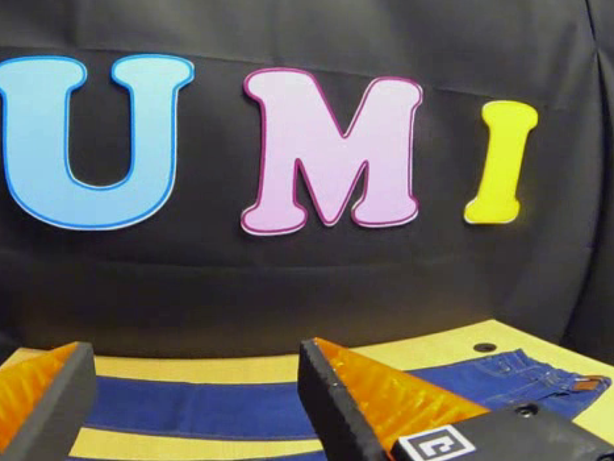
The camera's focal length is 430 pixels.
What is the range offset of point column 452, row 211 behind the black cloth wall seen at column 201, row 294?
14.5 cm
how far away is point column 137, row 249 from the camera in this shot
68.5 cm
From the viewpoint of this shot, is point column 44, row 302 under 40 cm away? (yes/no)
No
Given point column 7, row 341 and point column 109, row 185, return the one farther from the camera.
Point column 7, row 341
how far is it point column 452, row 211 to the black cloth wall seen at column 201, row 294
56.9 cm
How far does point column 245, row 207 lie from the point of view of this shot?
72.4 cm
